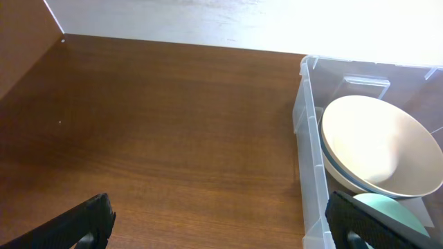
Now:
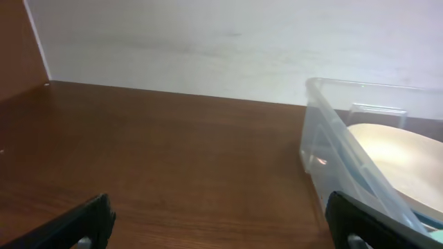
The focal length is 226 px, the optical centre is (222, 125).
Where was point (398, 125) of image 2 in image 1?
[378, 96]
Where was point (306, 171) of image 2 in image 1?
[294, 132]
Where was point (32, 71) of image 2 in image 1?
[43, 30]
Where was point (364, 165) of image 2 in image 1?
[318, 165]
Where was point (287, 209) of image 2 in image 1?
[274, 165]
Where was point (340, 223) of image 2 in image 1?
on the gripper
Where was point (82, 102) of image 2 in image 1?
[99, 63]
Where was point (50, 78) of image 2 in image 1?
[63, 32]
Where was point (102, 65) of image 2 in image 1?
[107, 18]
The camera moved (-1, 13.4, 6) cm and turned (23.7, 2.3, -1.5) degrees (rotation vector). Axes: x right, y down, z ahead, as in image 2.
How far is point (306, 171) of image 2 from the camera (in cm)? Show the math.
Match in image 1: (294, 132)
Lens distortion: small
Without the rotation = (294, 132) rotated by (-23.7, -2.3, 1.5) degrees = (290, 234)
Shift in y = 234 − 171 = 63 px
Pixels from centre = 234 − 125 = 109 px
Depth = (focal length × move down − pixels from centre × move ahead) / shift = (226 × 13.4 − 109 × 6) / 63 = (3028.4 − 654) / 63 = 2374.4 / 63 = 37.7 cm
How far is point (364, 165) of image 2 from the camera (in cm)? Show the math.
Match in image 1: (318, 165)
Lens distortion: small
Without the rotation = (318, 165) rotated by (-23.7, -2.3, 1.5) degrees = (321, 277)
Shift in y = 277 − 165 = 112 px
Pixels from centre = 277 − 125 = 152 px
Depth = (focal length × move down − pixels from centre × move ahead) / shift = (226 × 13.4 − 152 × 6) / 112 = (3028.4 − 912) / 112 = 2116.4 / 112 = 18.9 cm
